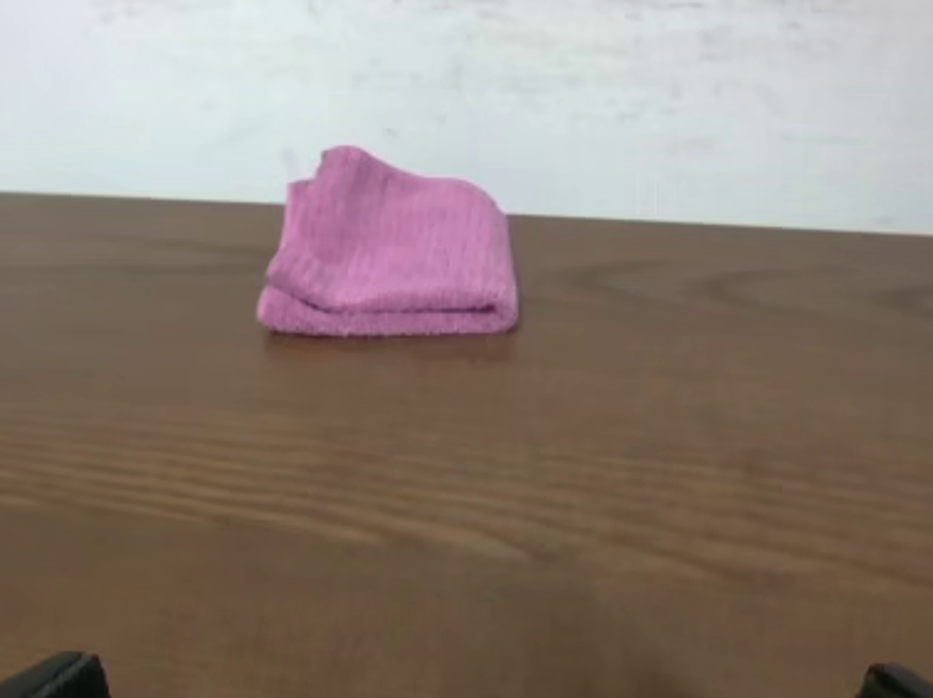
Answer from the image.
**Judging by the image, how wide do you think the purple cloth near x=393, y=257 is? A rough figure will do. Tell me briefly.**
Best guess: 14 cm.

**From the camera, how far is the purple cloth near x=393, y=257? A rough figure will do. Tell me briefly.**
Depth: 49 cm.

